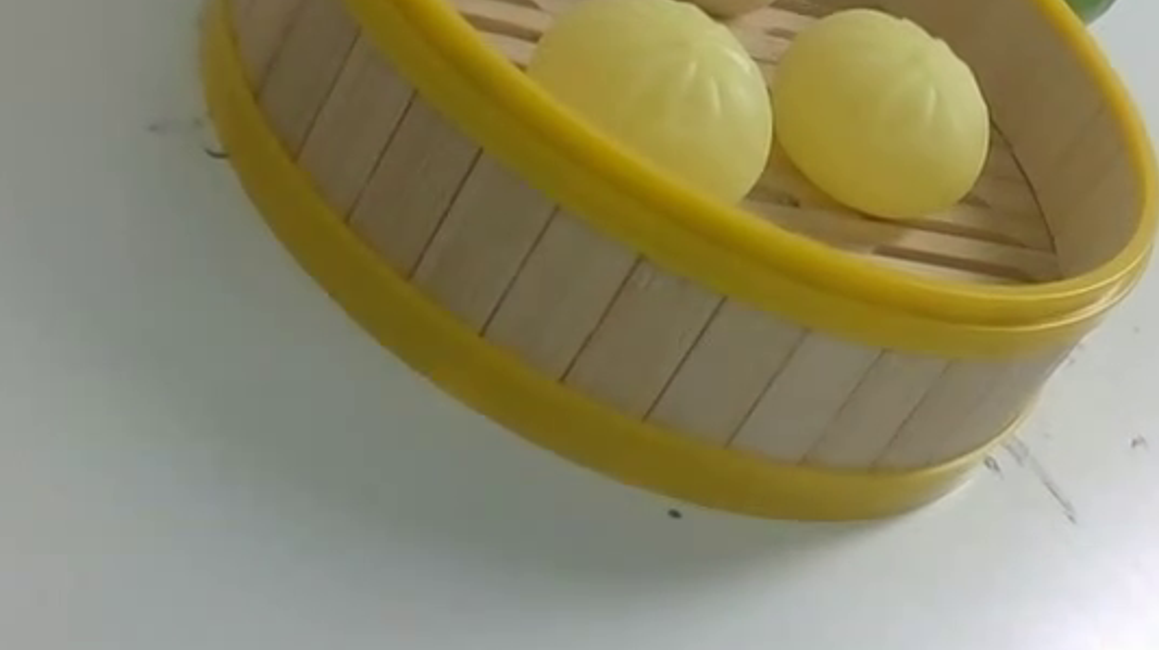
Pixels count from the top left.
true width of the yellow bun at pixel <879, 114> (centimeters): 5.3
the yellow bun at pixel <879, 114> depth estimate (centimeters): 44.4
